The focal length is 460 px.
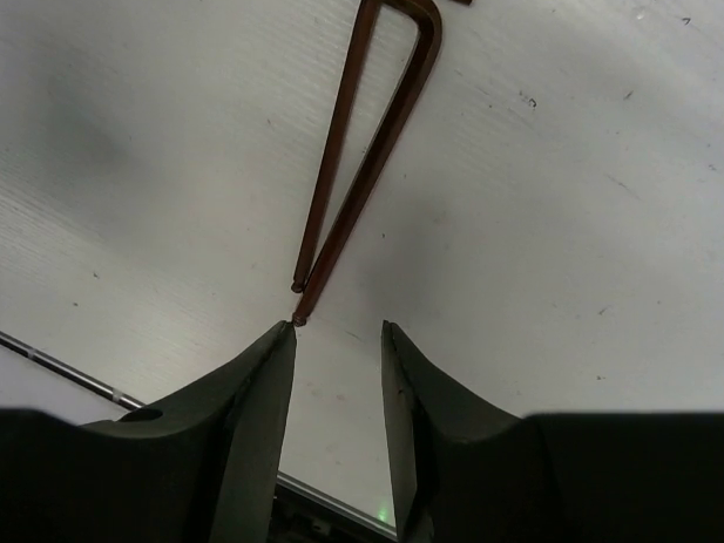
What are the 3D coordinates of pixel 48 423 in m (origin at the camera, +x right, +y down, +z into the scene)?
(-0.025, 0.012, 0.036)

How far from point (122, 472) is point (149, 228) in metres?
0.204

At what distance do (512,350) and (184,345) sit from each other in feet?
0.615

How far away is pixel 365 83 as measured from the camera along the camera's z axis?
6.63 inches

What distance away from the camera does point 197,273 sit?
0.239 m

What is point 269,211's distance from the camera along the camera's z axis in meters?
0.208

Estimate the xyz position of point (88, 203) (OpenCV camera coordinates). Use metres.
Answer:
(-0.137, -0.034, 0.228)

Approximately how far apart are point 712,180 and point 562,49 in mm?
72

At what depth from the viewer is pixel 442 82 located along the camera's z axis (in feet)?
0.534

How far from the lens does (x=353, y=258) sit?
0.698 feet

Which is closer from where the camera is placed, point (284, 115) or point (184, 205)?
point (284, 115)

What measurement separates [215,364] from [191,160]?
13.1 cm

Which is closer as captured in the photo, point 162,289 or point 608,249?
point 608,249

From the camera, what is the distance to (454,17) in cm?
15.1

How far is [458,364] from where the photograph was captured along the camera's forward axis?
9.31 inches

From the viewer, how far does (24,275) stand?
26.9cm

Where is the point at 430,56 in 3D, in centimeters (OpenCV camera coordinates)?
(2.3, -7.3, 15.6)

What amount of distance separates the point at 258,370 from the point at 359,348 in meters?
0.149

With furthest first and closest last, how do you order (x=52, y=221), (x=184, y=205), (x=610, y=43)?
(x=52, y=221)
(x=184, y=205)
(x=610, y=43)

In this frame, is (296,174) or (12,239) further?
(12,239)

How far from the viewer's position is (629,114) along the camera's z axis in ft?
0.513

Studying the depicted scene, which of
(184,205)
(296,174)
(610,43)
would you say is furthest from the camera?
(184,205)

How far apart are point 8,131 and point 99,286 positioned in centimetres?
9.0
